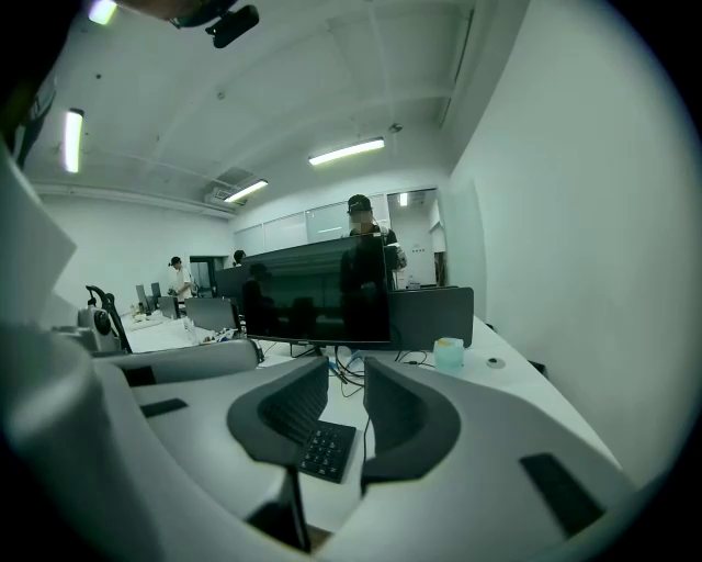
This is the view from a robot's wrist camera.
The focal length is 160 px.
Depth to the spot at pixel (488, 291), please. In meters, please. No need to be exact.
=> about 1.63 meters
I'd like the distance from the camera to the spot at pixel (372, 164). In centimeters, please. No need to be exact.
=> about 267 centimeters
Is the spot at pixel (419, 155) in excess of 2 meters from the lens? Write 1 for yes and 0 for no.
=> 1
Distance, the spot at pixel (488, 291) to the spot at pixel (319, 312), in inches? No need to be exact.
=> about 81 inches
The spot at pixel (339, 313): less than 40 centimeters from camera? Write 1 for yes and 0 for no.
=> 0
